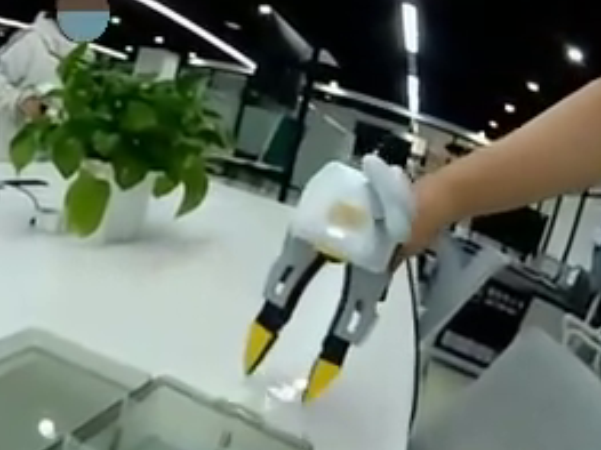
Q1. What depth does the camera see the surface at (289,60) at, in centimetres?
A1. I'd say 220.9 centimetres.

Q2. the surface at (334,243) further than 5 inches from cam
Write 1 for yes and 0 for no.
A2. 1

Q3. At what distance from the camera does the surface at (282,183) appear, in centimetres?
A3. Roughly 223.9 centimetres.

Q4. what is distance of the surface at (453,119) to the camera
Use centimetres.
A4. Somewhere near 624.9 centimetres.

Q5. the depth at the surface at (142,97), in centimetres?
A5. Approximately 67.2 centimetres.

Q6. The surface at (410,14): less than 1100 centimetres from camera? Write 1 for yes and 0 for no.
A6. 1

